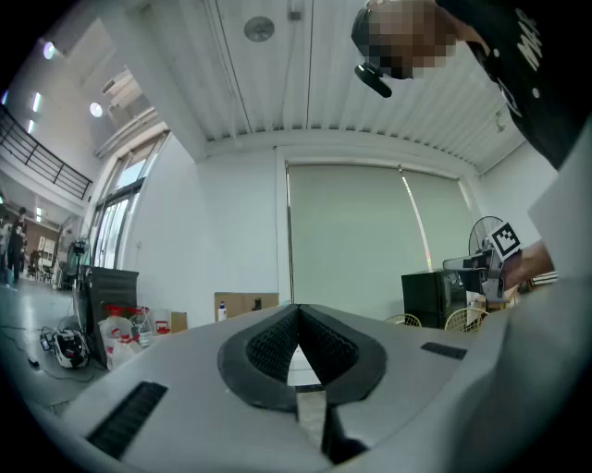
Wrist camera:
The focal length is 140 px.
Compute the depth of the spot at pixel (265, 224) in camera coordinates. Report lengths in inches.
About 52.0 inches.
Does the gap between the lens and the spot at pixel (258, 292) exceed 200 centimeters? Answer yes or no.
no
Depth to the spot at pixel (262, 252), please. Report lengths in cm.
124.5 centimeters.
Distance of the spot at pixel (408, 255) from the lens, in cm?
Its depth is about 137.0 centimeters.
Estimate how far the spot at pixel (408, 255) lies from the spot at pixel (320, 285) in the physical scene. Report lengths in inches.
Close to 43.3 inches.
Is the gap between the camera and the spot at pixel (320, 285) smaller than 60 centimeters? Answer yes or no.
no
